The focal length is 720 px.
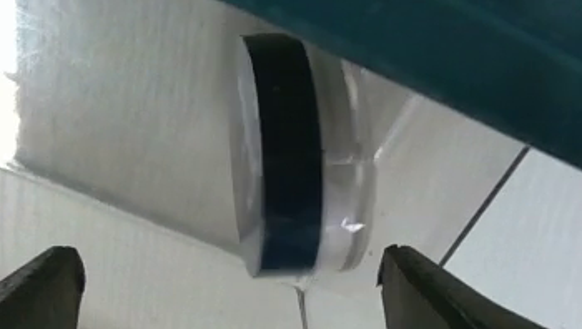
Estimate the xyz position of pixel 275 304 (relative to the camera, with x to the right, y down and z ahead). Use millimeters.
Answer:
(-6, 52, 267)

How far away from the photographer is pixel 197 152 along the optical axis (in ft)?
0.781

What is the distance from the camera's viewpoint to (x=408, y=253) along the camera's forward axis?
0.139 m

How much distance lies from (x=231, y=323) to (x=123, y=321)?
1.59 inches

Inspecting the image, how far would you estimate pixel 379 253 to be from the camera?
26.2 cm

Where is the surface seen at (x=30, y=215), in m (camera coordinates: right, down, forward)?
(-0.090, 0.018, 0.242)

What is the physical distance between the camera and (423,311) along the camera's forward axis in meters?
0.119

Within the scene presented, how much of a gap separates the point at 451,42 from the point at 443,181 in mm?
199

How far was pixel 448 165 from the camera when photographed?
25.0cm

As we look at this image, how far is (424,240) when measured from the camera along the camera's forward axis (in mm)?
262

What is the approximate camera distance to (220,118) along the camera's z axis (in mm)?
234

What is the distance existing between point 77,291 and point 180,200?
10.5cm

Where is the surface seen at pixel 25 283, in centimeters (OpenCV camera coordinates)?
(-4.4, 2.0, 11.5)

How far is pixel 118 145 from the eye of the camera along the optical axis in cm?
23.4

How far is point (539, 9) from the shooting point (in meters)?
0.059

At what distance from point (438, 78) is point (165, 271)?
0.210 m
